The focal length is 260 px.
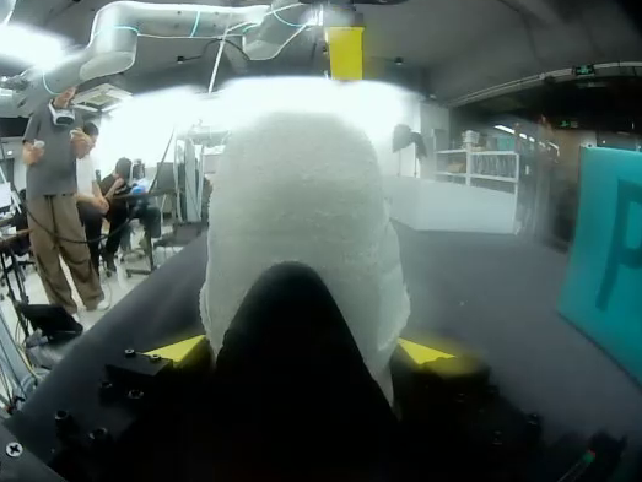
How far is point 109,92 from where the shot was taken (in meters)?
2.492

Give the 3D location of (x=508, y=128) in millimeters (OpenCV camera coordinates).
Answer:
(3806, -2275, 3819)

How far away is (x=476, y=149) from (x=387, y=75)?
224.0 cm

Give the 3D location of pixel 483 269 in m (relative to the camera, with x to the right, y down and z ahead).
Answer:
(0.203, 0.033, 0.276)

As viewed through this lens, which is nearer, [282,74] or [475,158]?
[475,158]

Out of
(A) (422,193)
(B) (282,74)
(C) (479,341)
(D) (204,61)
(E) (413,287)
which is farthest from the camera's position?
(B) (282,74)

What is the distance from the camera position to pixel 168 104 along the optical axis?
11.082 ft

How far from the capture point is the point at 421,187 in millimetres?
459

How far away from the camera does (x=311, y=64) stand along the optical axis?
152.84 inches

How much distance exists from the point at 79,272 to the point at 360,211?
77.86 inches

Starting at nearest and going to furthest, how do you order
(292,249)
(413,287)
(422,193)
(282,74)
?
(292,249) < (413,287) < (422,193) < (282,74)

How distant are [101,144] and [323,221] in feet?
17.151

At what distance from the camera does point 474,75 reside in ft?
10.233

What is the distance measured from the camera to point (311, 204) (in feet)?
0.239

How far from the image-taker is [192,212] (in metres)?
2.037

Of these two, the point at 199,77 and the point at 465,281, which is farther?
the point at 199,77

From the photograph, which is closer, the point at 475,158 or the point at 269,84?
the point at 475,158

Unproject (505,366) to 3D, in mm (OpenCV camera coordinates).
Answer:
(114, 74, 115)

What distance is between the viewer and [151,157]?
3.520 metres

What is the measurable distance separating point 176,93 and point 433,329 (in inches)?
188.77

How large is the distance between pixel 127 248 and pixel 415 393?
9.966 ft

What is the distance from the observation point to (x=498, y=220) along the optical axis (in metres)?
0.503

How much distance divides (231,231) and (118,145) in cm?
501.3
